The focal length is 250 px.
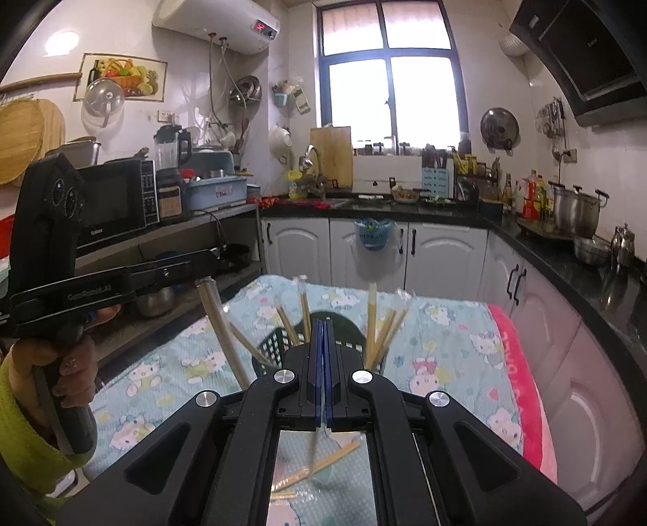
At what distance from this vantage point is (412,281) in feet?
3.986

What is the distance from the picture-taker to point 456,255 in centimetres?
107.9

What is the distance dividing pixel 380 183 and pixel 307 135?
2.192 ft

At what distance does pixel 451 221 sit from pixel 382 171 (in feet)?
2.433

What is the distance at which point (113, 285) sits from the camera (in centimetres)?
8.8

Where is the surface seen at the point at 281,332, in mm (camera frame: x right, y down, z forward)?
(-63, 105, 374)

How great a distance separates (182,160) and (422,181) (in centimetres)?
143.0

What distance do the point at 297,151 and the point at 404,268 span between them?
120.8cm

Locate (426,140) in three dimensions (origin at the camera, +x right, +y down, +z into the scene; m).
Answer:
(0.750, -0.890, 1.493)

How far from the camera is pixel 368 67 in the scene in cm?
146.7

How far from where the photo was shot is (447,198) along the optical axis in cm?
143.9

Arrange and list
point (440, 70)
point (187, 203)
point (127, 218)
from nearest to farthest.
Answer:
1. point (127, 218)
2. point (187, 203)
3. point (440, 70)

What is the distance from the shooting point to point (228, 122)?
1452mm

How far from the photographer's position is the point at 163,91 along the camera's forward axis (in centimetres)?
93.6

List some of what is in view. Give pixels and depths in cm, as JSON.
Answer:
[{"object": "light blue cartoon-cat tablecloth", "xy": [445, 324], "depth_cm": 53.2}]

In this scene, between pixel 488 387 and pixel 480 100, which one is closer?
pixel 488 387

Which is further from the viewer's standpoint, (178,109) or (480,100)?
(480,100)

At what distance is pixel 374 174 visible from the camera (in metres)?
1.638
